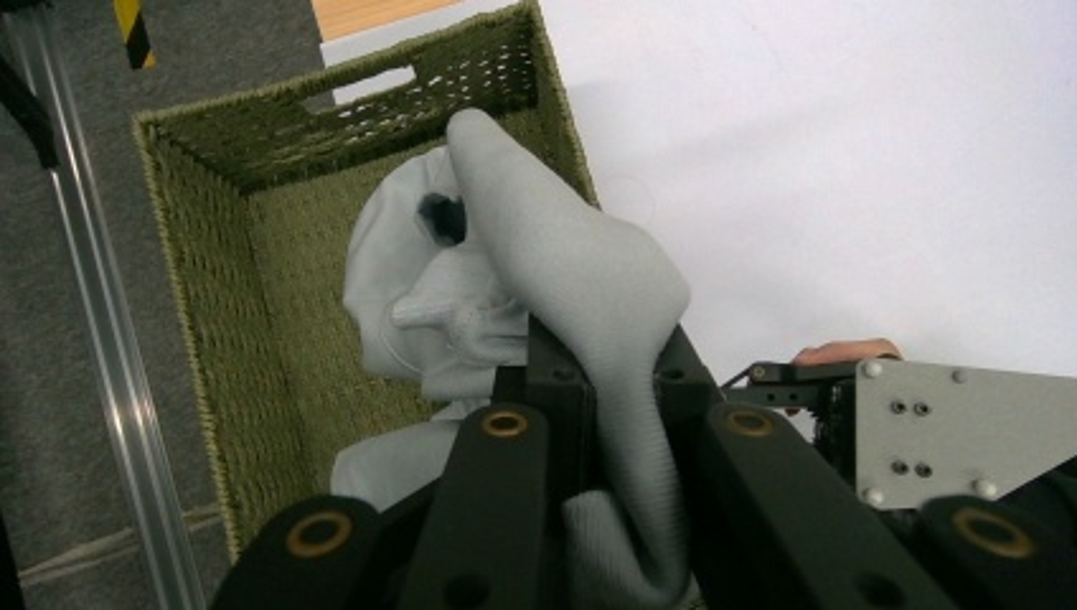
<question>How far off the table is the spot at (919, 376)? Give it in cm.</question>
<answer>It's 22.7 cm up.</answer>
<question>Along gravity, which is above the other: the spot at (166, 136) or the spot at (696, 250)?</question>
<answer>The spot at (166, 136) is higher.</answer>
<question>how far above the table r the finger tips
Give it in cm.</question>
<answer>The drop is 32.2 cm.</answer>
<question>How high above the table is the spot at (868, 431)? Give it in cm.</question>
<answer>Its height is 21.9 cm.</answer>
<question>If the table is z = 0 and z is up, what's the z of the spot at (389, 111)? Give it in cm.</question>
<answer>It's 5.0 cm up.</answer>
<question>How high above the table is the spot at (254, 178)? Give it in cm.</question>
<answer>Its height is 1.8 cm.</answer>
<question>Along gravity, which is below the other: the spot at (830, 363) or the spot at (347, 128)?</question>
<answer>It's the spot at (347, 128).</answer>
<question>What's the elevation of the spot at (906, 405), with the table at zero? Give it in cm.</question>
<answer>Its height is 22.6 cm.</answer>
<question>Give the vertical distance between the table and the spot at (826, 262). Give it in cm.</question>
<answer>It's 0.0 cm up.</answer>
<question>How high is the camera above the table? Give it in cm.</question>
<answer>The camera is at 43.5 cm.</answer>
